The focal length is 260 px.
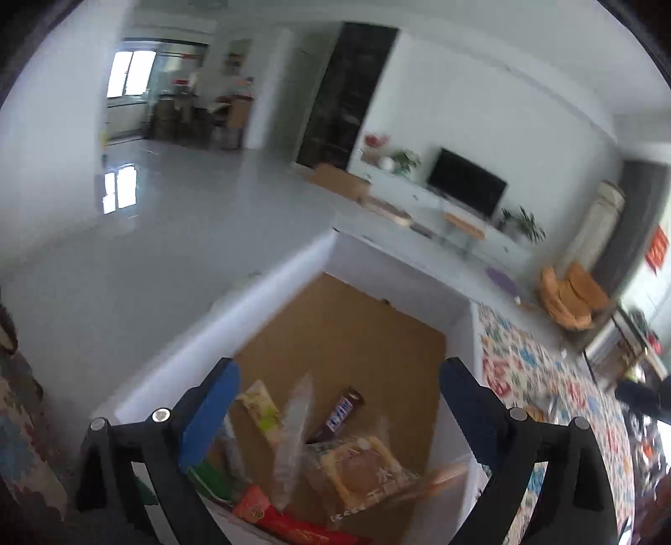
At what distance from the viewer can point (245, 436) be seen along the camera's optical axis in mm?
248

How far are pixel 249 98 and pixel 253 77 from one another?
407 mm

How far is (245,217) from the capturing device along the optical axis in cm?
189.8

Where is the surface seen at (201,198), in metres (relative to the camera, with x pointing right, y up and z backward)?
(-1.226, 0.802, -1.963)

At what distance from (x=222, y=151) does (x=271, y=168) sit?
37.80 inches

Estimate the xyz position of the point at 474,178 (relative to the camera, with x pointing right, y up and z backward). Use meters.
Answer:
(1.511, 1.234, -2.430)

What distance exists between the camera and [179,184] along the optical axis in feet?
6.771

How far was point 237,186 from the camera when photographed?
2333 mm

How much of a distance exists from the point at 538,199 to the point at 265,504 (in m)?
3.287

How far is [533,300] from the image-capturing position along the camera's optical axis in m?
2.075

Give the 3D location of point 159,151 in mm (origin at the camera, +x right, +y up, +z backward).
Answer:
(-2507, 1913, -2572)

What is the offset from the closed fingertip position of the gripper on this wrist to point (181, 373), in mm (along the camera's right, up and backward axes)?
(-158, -50, -84)

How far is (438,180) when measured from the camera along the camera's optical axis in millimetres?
2630

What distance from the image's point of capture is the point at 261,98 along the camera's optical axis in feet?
9.696

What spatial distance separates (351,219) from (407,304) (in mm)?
1995

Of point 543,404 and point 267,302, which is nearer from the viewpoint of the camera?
point 267,302

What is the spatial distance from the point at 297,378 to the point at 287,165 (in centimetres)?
346.9

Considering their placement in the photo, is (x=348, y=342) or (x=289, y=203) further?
(x=289, y=203)

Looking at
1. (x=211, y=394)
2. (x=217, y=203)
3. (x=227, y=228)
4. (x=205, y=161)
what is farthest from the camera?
(x=205, y=161)

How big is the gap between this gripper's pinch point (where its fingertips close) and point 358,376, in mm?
259

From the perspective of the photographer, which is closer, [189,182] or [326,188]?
[189,182]

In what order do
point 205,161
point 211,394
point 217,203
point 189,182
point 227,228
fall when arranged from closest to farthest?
point 211,394, point 227,228, point 217,203, point 189,182, point 205,161

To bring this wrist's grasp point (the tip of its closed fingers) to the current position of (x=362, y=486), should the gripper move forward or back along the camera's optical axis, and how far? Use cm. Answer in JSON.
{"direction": "forward", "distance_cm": 8.3}

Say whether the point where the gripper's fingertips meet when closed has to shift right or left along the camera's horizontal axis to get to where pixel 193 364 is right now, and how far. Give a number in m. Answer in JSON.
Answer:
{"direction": "left", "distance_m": 0.153}

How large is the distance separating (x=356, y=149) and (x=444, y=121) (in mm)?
1116

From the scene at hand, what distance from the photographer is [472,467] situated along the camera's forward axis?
18.9 cm

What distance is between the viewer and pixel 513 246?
236.9 centimetres
